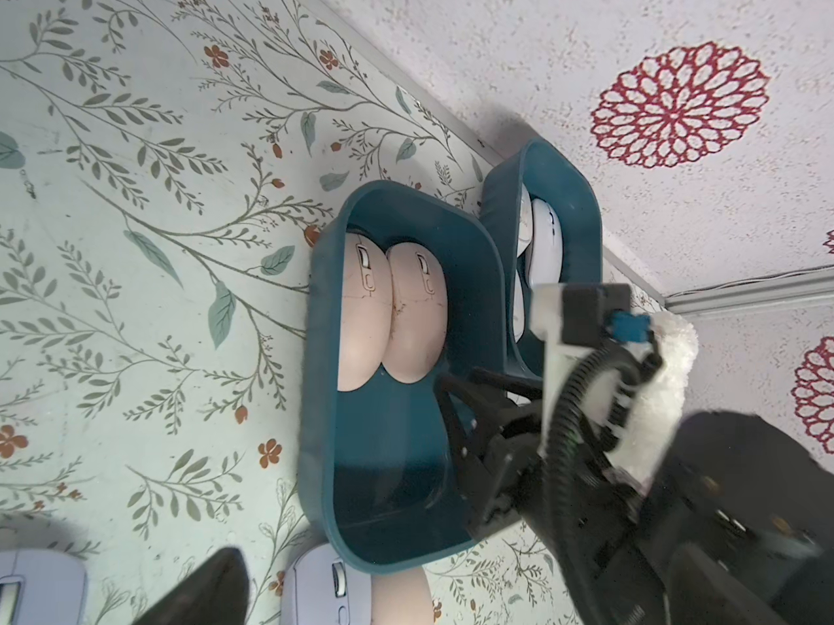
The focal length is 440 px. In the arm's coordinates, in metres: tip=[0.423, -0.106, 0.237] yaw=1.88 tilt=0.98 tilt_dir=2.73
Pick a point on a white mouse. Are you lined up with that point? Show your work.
White mouse: at (326, 592)
Spot straight below the gripper: (185, 474)
Gap right in the image ~ 0.080 m
Gap up in the image ~ -0.072 m
Image right, in the arm's axes = (cos(yaw), sin(yaw)) = (cos(1.88), sin(1.88)) = (-0.304, 0.953)
Image up, in the arm's axes = (-sin(yaw), cos(yaw)) = (-0.953, -0.304)
Move = gap right * image right + gap up * image up = 0.080 * (-0.304, 0.953) + (-0.072) * (-0.953, -0.304) = (0.044, 0.098) m
New position = tip + move = (0.423, -0.106) + (0.044, 0.098) = (0.467, -0.008) m
Distance to move = sqrt(0.044**2 + 0.098**2) = 0.107 m
Lined up (within 0.02 m)? 0.107 >= 0.02, so no
